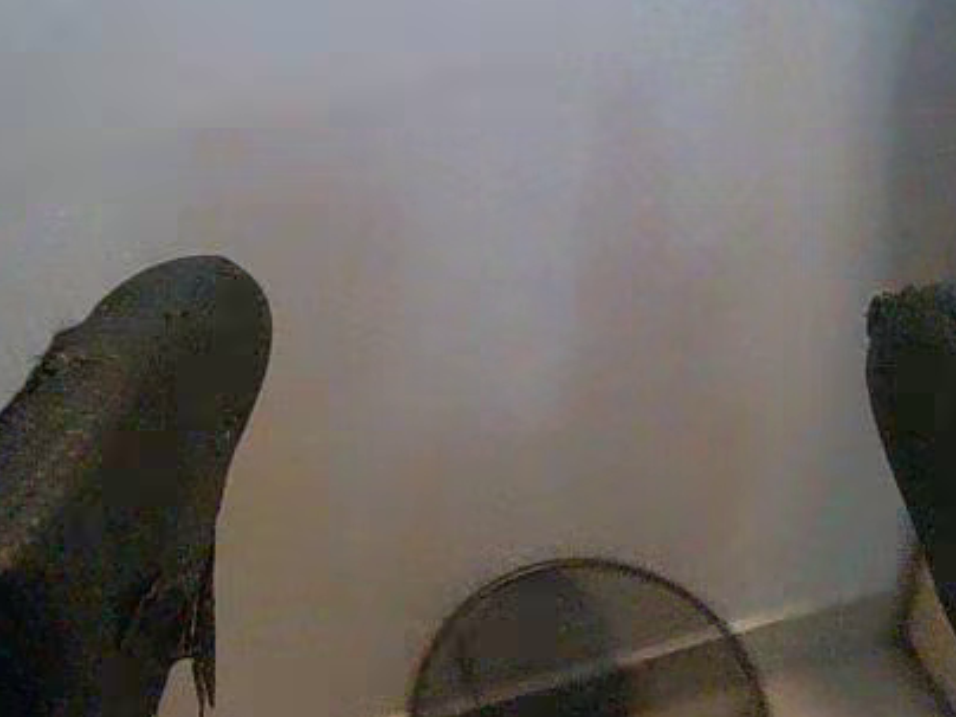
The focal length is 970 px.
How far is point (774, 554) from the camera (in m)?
0.854
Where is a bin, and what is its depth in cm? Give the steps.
Position in the image: (592, 715)
Edge pixels: (412, 682), (760, 682)
Span in pixels = 760 - 412 = 348 px
Actual span ≈ 28.3 cm
Depth = focal length * actual span / span in pixels = 970 * 28.3 / 348 = 78.9 cm
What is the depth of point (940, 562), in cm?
8.6
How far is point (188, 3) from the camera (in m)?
0.508
